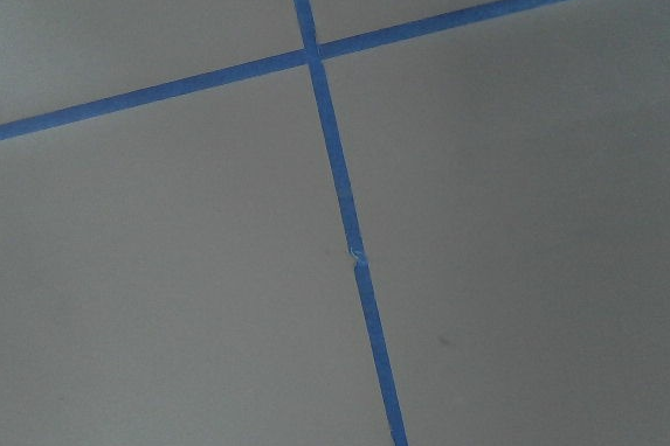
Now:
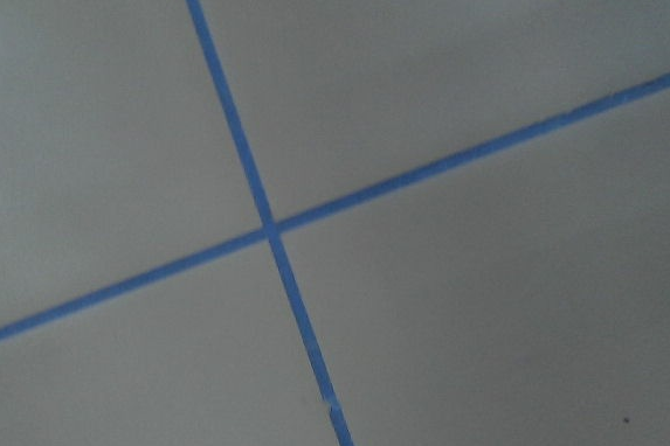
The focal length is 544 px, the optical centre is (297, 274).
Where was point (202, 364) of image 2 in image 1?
[219, 200]
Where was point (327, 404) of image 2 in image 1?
[354, 259]
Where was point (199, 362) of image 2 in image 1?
[215, 197]
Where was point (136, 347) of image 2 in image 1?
[145, 172]
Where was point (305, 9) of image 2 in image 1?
out of view
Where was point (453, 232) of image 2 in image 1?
[521, 79]
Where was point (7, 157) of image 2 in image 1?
out of view
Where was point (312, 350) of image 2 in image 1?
[344, 197]
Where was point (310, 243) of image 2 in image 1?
[357, 73]
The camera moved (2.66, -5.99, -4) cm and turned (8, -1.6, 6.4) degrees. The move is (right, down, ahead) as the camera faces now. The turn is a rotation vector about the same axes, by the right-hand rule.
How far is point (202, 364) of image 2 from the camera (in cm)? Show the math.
Same point in image 1: (219, 200)
Lens distortion: small
Without the rotation = (219, 200) rotated by (-8, 1.6, -6.4) degrees = (232, 285)
Shift in y = 285 - 364 = -79 px
Pixels from centre = 285 - 274 = 11 px
Depth = (focal length * move down - pixels from centre * move ahead) / shift = (544 * (-5.99) - 11 * (-4)) / (-79) = (-3258.56 - (-44)) / (-79) = -3214.56 / (-79) = 40.7 cm
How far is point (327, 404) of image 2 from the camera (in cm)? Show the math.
Same point in image 1: (354, 259)
Lens distortion: small
Without the rotation = (354, 259) rotated by (-8, 1.6, -6.4) degrees = (372, 328)
Shift in y = 328 - 404 = -76 px
Pixels from centre = 328 - 274 = 54 px
Depth = (focal length * move down - pixels from centre * move ahead) / shift = (544 * (-5.99) - 54 * (-4)) / (-76) = (-3258.56 - (-216)) / (-76) = -3042.56 / (-76) = 40.0 cm
